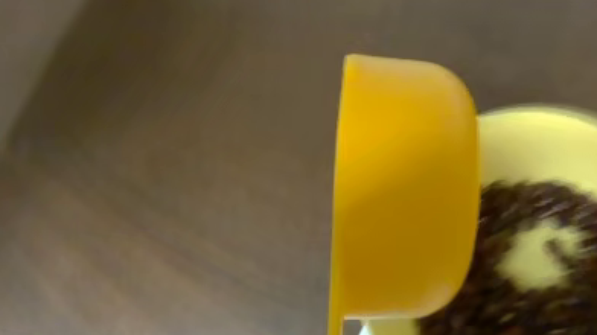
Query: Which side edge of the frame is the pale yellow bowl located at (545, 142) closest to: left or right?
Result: right
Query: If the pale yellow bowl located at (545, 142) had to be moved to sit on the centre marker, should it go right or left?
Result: left
